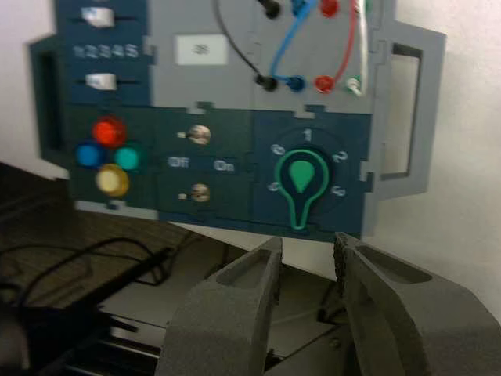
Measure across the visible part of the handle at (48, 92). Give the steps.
True size ≈ 12.4 cm
Endpoints: (43, 39), (56, 164)
Apparent size = √((56 − 43)² + (164 − 39)²) = 126 px
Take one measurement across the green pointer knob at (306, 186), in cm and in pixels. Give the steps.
True size ≈ 3.9 cm
Endpoints: (283, 194), (329, 179)
Apparent size = √((329 − 283)² + (194 − 179)²) = 48 px
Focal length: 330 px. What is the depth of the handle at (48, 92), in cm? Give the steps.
Depth = focal length × true size / apparent size = 330 × 12.4 / 126 = 32.5 cm
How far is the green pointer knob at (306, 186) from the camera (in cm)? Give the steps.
Depth = focal length × true size / apparent size = 330 × 3.9 / 48 = 26.8 cm
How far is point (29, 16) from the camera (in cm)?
43.5
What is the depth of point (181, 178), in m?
0.31
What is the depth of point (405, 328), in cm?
7.8
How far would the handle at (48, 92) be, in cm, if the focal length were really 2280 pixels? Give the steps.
Depth = focal length × true size / apparent size = 2280 × 12.4 / 126 = 224.4 cm
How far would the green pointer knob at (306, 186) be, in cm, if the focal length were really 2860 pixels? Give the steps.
Depth = focal length × true size / apparent size = 2860 × 3.9 / 48 = 232.4 cm
